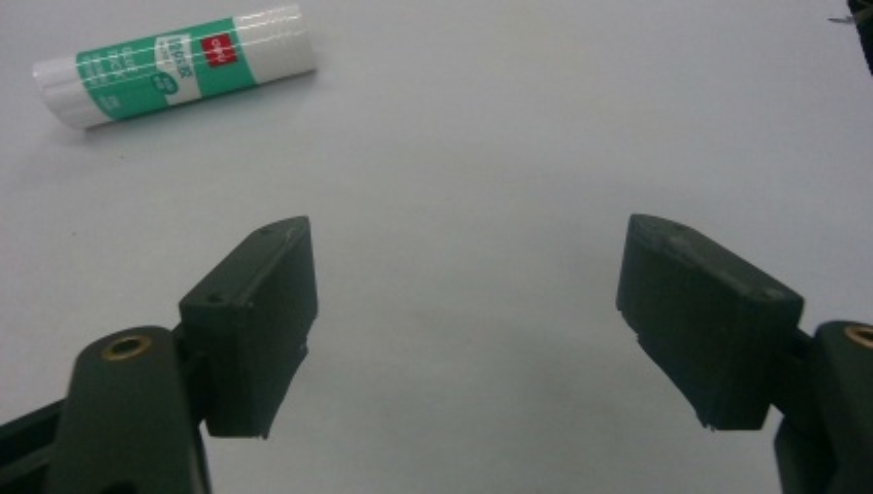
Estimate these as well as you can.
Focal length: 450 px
How long is the green-and-white glue stick at (x=169, y=64) please (metres)? A rough figure will do.
Answer:
0.10 m
how far away is the green-and-white glue stick at (x=169, y=64) from the camera in this shot
Measure in metres. A rough figure will do.
Answer:
0.16 m
